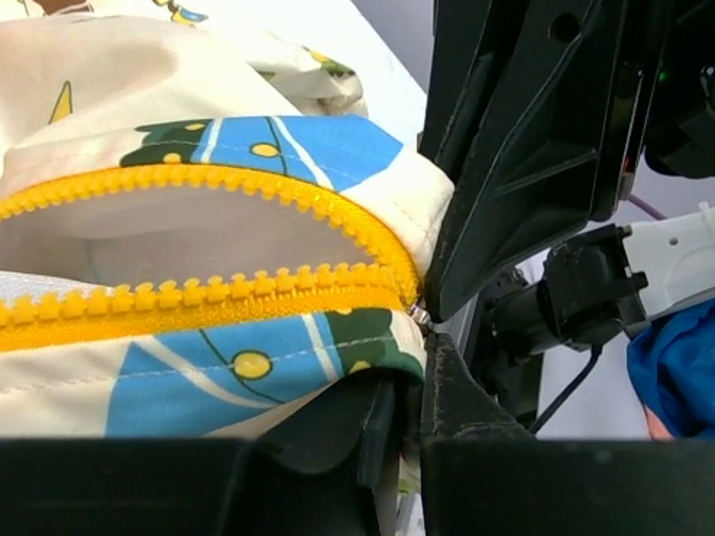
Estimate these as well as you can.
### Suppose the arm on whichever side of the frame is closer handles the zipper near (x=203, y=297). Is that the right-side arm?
no

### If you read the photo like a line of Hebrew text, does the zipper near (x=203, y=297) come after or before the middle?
after

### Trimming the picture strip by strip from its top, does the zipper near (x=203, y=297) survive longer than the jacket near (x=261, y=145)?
yes

